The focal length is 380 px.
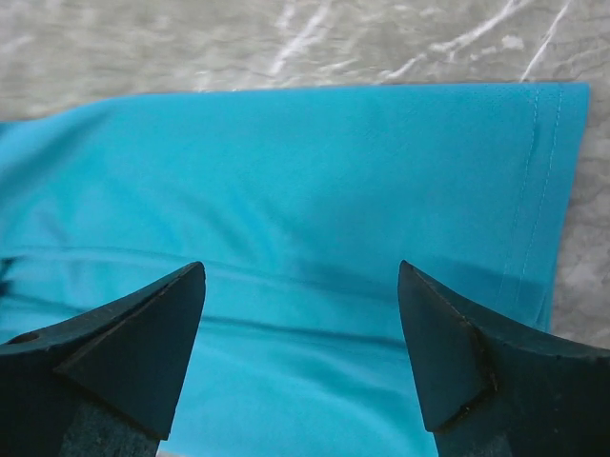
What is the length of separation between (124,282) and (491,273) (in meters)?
0.22

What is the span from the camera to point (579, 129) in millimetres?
156

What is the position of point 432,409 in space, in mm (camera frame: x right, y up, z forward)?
(34, -52, 105)

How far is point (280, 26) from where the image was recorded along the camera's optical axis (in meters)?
0.19

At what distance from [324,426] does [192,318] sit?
12.5 centimetres

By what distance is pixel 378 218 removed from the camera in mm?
187

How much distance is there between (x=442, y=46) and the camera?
0.17m

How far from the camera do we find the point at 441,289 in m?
0.11

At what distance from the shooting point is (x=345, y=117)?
0.18m

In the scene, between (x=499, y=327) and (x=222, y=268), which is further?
(x=222, y=268)

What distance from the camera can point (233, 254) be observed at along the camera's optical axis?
0.708ft

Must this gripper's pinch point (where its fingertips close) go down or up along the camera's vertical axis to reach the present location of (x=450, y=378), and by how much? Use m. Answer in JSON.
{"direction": "down", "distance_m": 0.019}

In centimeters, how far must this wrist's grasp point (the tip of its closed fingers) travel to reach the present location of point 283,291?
6.5

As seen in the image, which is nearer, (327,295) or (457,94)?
(457,94)

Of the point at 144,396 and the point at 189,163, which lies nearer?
the point at 144,396

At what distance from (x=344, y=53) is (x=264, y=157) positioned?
6.6 centimetres

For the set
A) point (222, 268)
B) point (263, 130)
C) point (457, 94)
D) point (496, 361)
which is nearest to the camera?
point (496, 361)

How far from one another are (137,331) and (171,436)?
199mm

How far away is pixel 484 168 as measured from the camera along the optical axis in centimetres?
16.8

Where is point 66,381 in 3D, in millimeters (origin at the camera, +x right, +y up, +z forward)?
(-44, -28, 67)

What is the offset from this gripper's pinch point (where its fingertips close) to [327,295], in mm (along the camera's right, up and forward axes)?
(13, -19, 54)

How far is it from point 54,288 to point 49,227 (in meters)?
0.04

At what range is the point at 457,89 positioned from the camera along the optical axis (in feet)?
0.55

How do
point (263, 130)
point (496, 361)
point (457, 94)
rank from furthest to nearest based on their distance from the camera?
point (263, 130), point (457, 94), point (496, 361)

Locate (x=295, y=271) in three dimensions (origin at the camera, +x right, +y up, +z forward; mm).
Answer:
(-9, -25, 206)

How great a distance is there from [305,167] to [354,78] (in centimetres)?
5.0

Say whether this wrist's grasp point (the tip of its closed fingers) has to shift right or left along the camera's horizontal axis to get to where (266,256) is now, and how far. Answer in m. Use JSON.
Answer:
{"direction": "left", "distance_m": 0.020}
